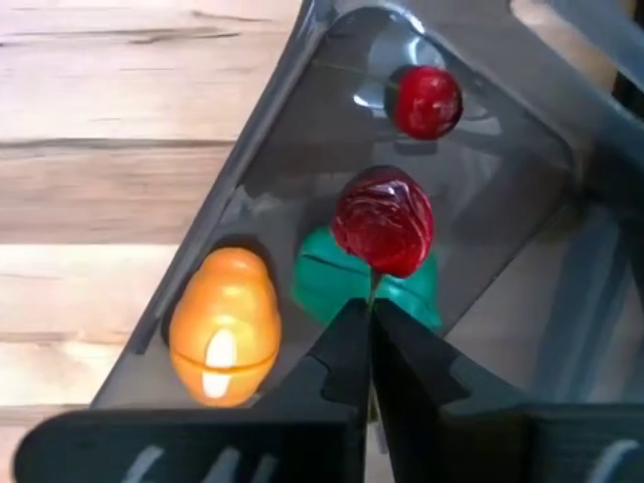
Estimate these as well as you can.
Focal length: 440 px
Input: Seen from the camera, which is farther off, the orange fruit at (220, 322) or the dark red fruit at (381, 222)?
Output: the orange fruit
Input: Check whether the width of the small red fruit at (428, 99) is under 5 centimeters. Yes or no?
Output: yes
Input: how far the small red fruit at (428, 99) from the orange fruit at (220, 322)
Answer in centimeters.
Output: approximately 10.8 centimeters
